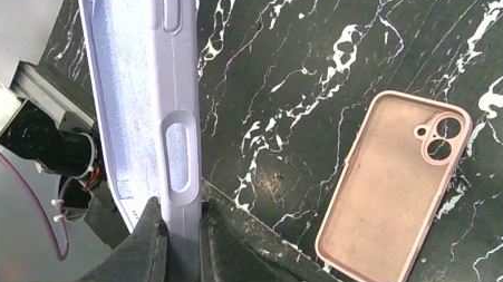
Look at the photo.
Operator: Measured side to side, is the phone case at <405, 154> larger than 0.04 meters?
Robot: Yep
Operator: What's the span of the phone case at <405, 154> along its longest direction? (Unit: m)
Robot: 0.152 meters
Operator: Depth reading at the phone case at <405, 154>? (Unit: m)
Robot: 0.343 meters
